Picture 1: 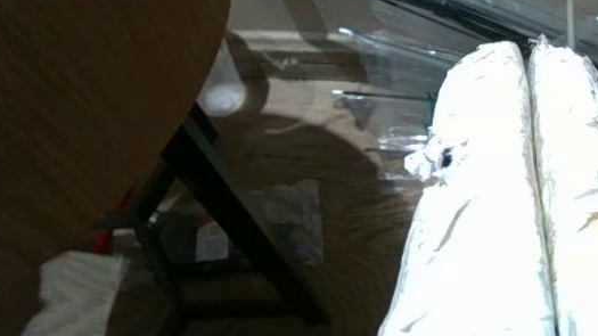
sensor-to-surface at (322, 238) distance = 86.8 cm
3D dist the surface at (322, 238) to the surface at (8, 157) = 55.8 cm
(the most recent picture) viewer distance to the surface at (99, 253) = 92.5 cm
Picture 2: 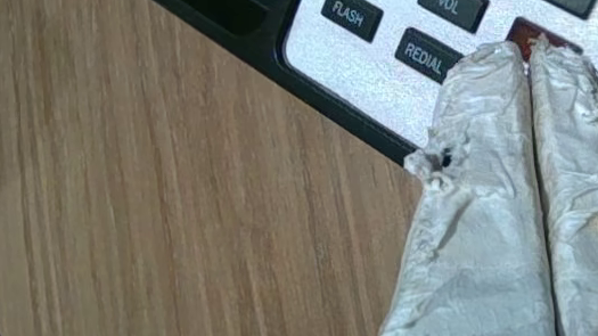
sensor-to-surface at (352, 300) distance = 19.8 cm
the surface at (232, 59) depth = 22.6 cm
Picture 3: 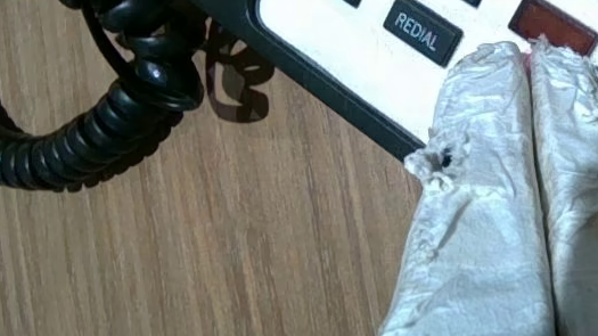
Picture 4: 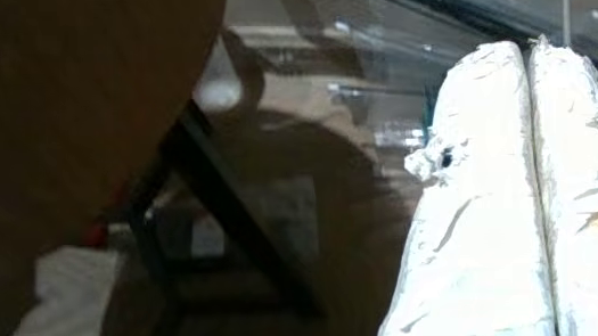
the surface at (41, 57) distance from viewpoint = 32.4 cm
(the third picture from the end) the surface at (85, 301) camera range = 25.5 cm
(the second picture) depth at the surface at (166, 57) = 24.1 cm
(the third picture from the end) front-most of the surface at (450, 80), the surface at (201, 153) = The surface at (450, 80)
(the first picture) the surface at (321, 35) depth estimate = 92.5 cm
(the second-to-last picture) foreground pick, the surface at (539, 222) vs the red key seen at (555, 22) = The surface at (539, 222)
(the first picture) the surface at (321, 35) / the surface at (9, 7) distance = 64.9 cm
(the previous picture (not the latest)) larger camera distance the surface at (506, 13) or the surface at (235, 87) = The surface at (235, 87)
